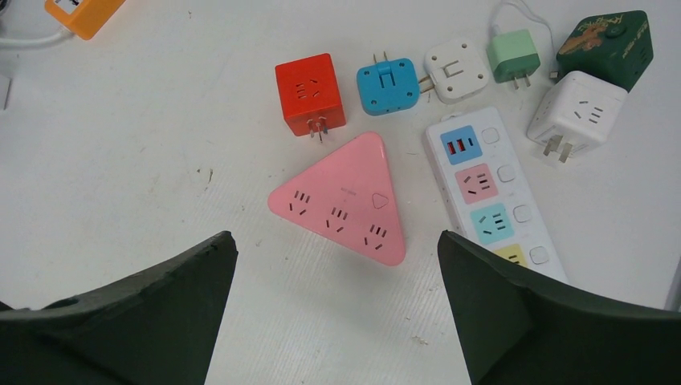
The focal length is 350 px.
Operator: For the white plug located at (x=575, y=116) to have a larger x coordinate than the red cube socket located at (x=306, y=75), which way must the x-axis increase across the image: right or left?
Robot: Right
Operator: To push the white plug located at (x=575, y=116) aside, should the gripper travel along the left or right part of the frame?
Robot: Right
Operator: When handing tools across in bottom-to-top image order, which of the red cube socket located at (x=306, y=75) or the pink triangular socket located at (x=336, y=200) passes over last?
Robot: The red cube socket
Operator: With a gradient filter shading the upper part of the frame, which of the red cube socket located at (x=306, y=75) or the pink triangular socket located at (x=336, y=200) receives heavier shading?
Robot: The red cube socket
